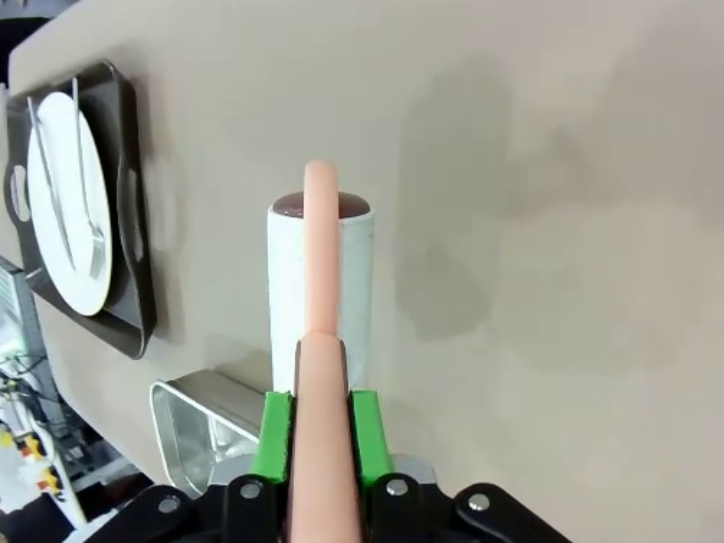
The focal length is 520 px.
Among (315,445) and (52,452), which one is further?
(52,452)

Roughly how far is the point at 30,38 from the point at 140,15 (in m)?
0.33

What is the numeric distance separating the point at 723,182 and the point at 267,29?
27.3 centimetres

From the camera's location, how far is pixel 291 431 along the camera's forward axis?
130mm

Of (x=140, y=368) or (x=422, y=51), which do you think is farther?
(x=140, y=368)

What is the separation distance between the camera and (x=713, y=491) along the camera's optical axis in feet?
0.66

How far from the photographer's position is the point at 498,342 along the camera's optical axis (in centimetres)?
26.3

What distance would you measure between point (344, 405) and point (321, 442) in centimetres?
1.8

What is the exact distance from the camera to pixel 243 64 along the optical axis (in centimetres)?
32.7

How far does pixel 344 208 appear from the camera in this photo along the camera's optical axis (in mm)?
188

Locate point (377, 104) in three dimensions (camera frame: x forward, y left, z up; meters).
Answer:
(0.273, -0.009, 0.091)

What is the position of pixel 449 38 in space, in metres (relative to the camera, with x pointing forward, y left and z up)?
(0.238, -0.044, 0.115)

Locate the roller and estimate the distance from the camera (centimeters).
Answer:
(320,281), 16.8 centimeters

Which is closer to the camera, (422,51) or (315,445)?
(315,445)

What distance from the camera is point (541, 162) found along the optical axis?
227mm

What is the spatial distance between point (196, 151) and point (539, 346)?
0.28m

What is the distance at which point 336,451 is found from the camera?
0.12m

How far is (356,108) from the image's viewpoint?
283 mm
